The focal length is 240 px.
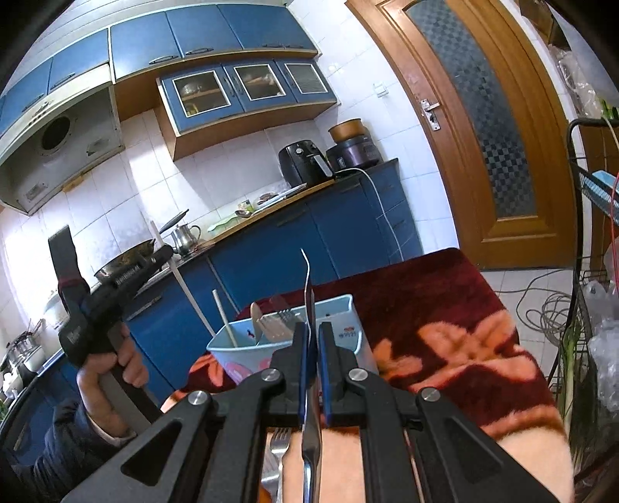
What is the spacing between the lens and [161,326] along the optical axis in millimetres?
668

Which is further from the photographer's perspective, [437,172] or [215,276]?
[437,172]

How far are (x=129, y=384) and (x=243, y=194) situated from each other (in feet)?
4.311

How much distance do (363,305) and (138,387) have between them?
1.196 feet

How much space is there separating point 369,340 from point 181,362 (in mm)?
702

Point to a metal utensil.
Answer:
(308, 286)

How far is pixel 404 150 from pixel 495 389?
144.7 cm

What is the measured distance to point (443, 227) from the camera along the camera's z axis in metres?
1.343

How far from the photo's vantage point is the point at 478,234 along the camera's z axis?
3.604ft

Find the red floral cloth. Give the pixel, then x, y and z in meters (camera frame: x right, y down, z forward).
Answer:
(445, 321), at (0.182, 0.071, 0.278)

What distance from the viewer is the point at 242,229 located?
821mm

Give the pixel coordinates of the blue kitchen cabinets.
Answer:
[278,255]

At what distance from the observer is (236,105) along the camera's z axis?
0.958m

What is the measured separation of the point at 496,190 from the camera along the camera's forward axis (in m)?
0.907

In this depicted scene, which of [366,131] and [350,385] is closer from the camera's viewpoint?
[350,385]

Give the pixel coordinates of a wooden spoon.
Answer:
(256, 315)

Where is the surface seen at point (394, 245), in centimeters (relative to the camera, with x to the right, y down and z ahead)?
(49.9, -13.5, 134.5)

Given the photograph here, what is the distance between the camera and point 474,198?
3.343 ft

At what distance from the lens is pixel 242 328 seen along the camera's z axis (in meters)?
0.317

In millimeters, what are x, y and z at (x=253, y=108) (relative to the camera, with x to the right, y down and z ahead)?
(-295, -837, 1011)

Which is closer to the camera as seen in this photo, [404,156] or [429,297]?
[429,297]

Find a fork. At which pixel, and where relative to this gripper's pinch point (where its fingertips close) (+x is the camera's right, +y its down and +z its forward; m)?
(279, 441), offset (-0.035, 0.155, 0.081)
